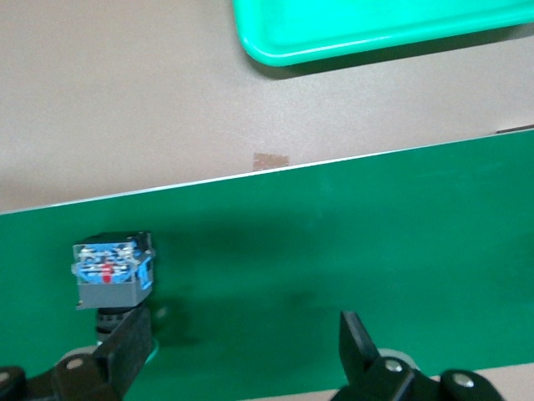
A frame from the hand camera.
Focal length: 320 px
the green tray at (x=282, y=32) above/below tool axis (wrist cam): 181 millimetres up.
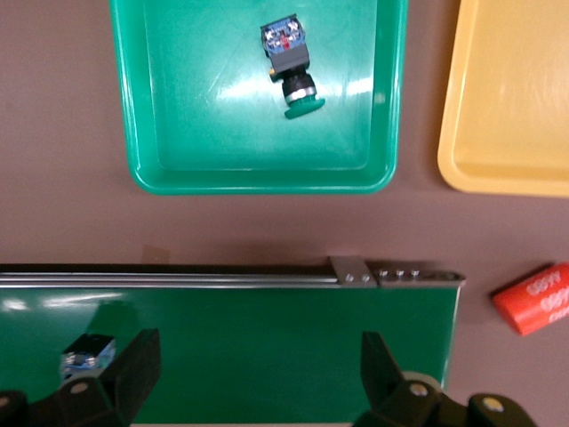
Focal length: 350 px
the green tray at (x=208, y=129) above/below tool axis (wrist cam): 123 millimetres up.
